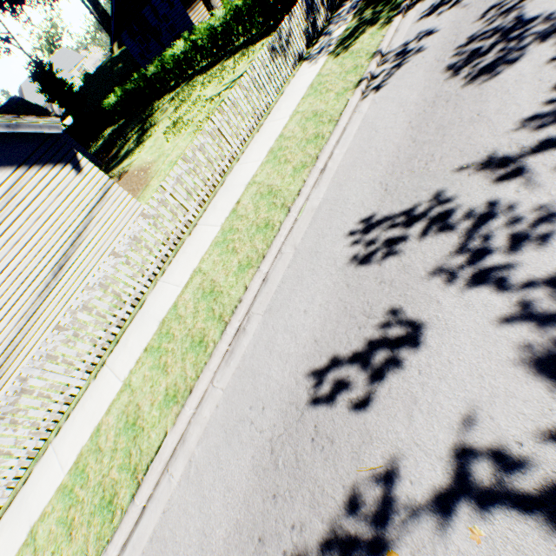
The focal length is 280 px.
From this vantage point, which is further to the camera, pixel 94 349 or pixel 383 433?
pixel 94 349

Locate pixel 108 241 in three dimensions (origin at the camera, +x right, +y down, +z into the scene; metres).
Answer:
(-5.48, -1.19, 8.98)

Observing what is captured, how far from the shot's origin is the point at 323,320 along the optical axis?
4094 mm

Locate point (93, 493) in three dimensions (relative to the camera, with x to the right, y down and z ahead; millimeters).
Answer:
(-3001, 3496, 4520)

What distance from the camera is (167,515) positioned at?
3.79 m

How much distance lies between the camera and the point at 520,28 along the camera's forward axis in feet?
16.8

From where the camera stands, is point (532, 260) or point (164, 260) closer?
point (532, 260)

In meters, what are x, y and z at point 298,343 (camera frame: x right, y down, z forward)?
(0.30, 0.97, 4.11)

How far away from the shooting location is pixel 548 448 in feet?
7.63

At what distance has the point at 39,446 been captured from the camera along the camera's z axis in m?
5.96

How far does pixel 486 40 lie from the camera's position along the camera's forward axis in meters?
5.45

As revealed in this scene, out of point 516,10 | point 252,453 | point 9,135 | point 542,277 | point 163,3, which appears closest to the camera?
point 542,277

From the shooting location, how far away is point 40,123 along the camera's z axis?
23.2 ft

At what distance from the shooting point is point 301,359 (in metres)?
3.96

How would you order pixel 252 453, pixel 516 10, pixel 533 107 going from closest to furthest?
pixel 252 453 → pixel 533 107 → pixel 516 10

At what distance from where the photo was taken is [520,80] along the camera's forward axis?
14.7ft

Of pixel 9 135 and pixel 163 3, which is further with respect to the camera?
pixel 163 3

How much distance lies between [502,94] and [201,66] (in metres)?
21.4

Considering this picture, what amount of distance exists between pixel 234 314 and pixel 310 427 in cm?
231

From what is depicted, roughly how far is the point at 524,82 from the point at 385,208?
2.94 m

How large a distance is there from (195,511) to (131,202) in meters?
8.84

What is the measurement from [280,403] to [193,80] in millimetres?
22783

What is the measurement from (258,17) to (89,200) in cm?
1456
